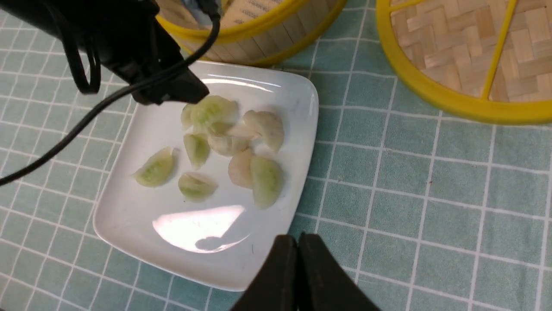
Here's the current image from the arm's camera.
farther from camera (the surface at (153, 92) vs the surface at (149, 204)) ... The surface at (149, 204)
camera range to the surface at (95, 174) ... 51.2 cm
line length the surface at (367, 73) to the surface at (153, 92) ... 21.8 cm
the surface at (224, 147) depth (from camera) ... 44.0 cm
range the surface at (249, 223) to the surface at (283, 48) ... 19.9 cm
